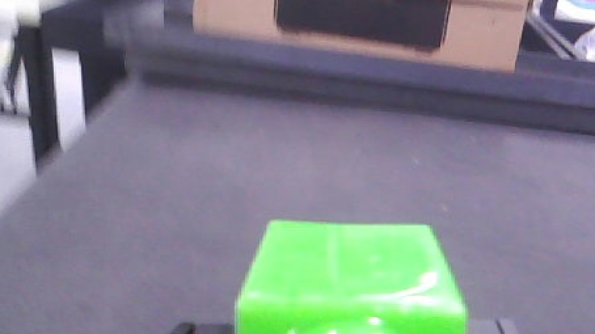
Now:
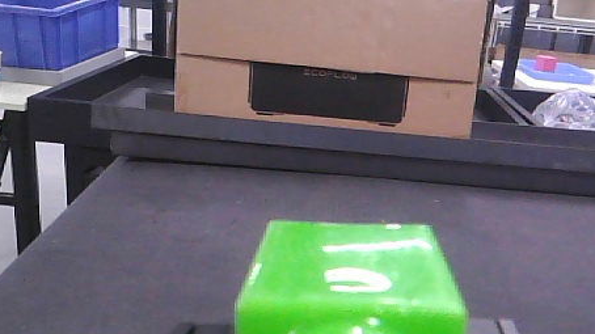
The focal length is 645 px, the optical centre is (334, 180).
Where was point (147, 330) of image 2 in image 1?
[160, 274]
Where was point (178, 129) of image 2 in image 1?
[197, 51]
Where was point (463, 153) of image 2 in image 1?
[505, 89]
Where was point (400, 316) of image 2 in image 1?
moved
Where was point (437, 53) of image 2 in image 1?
out of view
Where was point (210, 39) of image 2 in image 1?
out of view
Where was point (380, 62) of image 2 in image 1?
out of view
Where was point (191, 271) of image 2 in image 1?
[210, 209]
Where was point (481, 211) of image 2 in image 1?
[523, 153]
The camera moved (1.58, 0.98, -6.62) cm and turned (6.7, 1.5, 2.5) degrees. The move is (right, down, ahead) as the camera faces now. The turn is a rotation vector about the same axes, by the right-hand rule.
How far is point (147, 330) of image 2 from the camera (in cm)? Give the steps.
In image 1: (160, 274)
Lens distortion: small
With the camera's turn undone = (160, 274) rotated by (-6.7, -1.5, -2.5) degrees = (143, 362)
Disparity in y = 362 - 330 = 32 px
Pixels from centre = 362 - 180 = 182 px
Depth = (focal length · move down - pixels from centre · move ahead) / disparity = (645 · 0.98 - 182 · (-6.62)) / 32 = (632.1 - (-1204.84)) / 32 = 1836.94 / 32 = 57.4 cm
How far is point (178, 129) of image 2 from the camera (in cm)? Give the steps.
In image 1: (197, 51)
Lens distortion: small
With the camera's turn undone = (197, 51) rotated by (-6.7, -1.5, -2.5) degrees = (178, 134)
Disparity in y = 134 - 129 = 5 px, too small to triangulate
Depth by eye ≈ 95.6 cm
